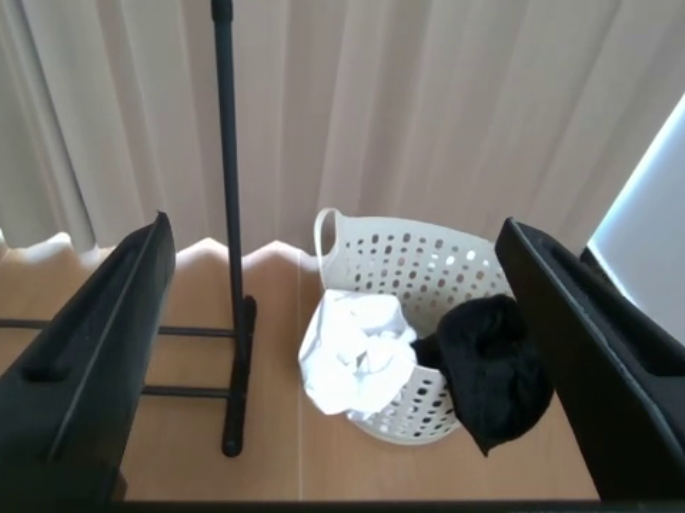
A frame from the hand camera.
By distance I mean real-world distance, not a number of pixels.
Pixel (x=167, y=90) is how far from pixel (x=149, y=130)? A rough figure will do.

10 cm

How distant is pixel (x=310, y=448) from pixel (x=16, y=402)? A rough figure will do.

91 cm

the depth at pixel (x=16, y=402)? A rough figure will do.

11 cm

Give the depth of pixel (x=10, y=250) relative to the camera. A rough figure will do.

123 cm

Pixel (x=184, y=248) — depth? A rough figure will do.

129 cm

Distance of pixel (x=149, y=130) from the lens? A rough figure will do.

103 cm

